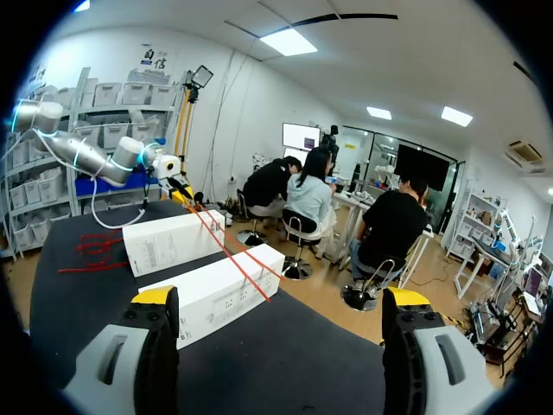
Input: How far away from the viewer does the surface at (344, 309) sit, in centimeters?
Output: around 131 centimeters
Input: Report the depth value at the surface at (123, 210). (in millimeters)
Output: around 570 millimeters
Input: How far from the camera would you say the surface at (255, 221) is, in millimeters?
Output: around 2183 millimeters
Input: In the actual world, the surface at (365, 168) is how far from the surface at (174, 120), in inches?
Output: around 194 inches
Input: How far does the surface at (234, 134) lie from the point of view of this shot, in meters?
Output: around 2.68 meters
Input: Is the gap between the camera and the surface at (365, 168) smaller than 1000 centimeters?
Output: yes
